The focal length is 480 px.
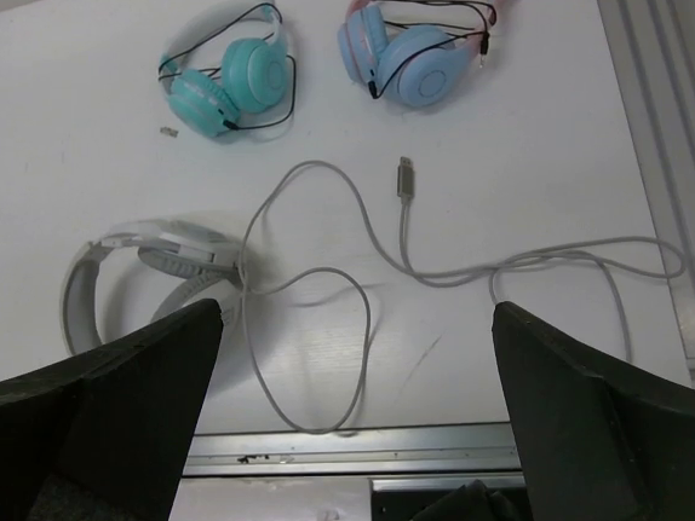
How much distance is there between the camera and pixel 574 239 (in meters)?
0.458

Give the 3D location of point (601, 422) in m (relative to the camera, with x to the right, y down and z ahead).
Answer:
(0.042, 0.027, 0.077)

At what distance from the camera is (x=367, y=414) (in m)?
0.473

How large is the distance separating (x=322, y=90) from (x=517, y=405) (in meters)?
0.538

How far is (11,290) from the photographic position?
0.652 meters

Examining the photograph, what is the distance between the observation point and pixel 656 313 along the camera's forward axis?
421 millimetres

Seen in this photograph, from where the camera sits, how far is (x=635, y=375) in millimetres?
86

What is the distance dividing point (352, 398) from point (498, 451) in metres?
0.146

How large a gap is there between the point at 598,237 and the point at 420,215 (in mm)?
180

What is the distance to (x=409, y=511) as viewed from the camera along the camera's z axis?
17.00 inches

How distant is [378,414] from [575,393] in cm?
40.4

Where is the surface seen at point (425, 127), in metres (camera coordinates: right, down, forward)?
(0.090, -0.153, 0.538)

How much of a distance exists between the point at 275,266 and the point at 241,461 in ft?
0.683

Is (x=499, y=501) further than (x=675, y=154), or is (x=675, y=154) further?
(x=675, y=154)

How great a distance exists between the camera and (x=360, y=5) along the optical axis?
56.6 centimetres

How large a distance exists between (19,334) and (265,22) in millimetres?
519

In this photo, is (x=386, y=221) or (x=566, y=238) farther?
(x=386, y=221)

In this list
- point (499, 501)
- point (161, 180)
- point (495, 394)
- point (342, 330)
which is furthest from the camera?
point (161, 180)

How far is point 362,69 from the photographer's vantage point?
20.55 inches

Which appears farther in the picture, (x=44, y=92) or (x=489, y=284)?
(x=44, y=92)

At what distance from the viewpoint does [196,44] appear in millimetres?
662

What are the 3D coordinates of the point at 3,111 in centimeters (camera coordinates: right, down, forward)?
(-53.3, -23.1, 75.3)

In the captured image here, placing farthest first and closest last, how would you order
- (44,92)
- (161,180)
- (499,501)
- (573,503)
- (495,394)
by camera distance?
(44,92), (161,180), (495,394), (499,501), (573,503)
